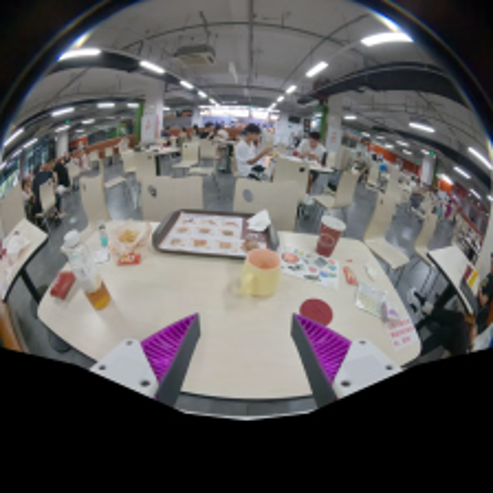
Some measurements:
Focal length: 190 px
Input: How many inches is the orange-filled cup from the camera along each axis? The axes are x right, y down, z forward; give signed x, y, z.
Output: [1.4, 2.5, 17.0]
